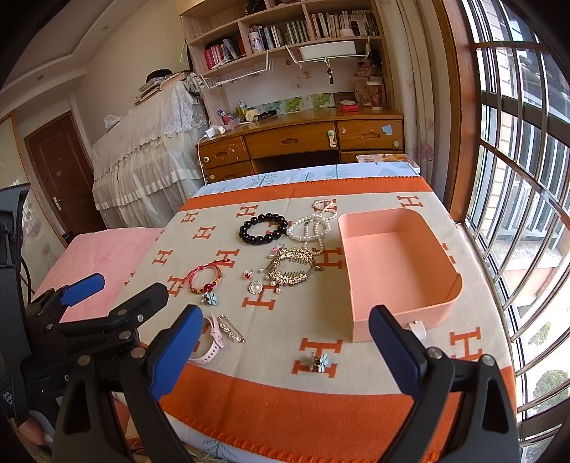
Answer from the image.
Prompt: Report the point-to-point distance between the surface at (274, 359) and the surface at (320, 242).
(A) 42.2 centimetres
(B) 19.2 centimetres
Response: (B) 19.2 centimetres

Prompt: Camera-to-surface at (409, 80) range?
(A) 108.8 centimetres
(B) 64.1 centimetres
Response: (B) 64.1 centimetres

Prompt: Which would the camera see as farther away: the surface at (274, 359) or the surface at (119, 164)?
(A) the surface at (274, 359)
(B) the surface at (119, 164)
Response: (B) the surface at (119, 164)

Prompt: is the camera less than 100 centimetres away from the surface at (266, 73)
(A) No
(B) Yes
Response: (A) No

Prompt: Could you tell me how far apart the surface at (119, 164) and the surface at (374, 90) really are?
(A) 195.9 centimetres
(B) 26.0 centimetres
(C) 50.9 centimetres
(D) 99.9 centimetres
Response: (A) 195.9 centimetres

Prompt: What is the Euclidean distance between the surface at (229, 141) and the surface at (266, 73)?
(A) 101.2 centimetres
(B) 150.8 centimetres
(C) 67.9 centimetres
Response: (C) 67.9 centimetres

